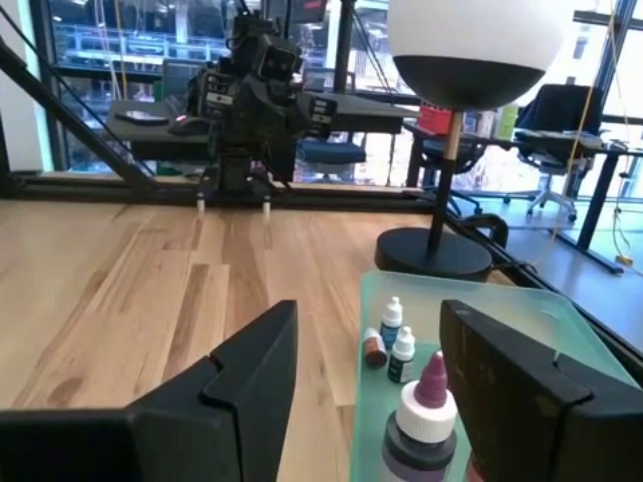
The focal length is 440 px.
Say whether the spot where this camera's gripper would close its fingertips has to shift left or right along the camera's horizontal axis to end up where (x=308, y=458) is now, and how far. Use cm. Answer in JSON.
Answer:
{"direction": "left", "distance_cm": 2.2}

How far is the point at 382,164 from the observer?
3.511 meters

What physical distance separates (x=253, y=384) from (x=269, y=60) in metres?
0.549

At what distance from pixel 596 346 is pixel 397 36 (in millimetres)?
357

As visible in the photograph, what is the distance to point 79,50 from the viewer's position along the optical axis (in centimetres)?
310.0

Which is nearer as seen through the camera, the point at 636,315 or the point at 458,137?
the point at 458,137

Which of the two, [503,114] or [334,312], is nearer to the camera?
[334,312]

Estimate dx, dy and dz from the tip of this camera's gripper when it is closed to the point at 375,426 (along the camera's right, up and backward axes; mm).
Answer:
(26, -116, -207)

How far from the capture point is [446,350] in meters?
0.099

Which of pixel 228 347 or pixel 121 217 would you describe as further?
pixel 121 217

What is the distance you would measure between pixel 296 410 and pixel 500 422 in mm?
270

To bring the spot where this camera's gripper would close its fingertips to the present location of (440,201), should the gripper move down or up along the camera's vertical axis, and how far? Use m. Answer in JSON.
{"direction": "up", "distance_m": 0.069}

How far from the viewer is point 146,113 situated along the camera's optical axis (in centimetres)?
108.3

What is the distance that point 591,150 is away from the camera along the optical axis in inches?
109.74

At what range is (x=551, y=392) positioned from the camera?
61mm

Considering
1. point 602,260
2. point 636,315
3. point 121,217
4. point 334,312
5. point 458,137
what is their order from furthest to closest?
point 602,260 → point 636,315 → point 121,217 → point 458,137 → point 334,312

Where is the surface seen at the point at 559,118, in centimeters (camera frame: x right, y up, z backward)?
(165.7, 85.4, -297.6)

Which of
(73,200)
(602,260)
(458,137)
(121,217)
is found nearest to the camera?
(458,137)

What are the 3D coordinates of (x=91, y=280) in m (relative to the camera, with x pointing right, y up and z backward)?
(-0.247, -0.043, -0.474)

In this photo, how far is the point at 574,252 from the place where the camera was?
309.8 cm

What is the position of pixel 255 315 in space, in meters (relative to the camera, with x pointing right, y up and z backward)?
(-0.066, -0.075, -0.439)

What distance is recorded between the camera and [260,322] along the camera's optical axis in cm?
9.2

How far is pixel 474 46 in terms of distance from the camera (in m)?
0.417

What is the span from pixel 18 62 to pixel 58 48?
10.013 ft

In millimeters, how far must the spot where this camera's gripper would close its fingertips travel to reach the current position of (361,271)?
445

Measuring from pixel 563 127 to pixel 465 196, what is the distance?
107.5cm

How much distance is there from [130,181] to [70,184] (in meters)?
0.104
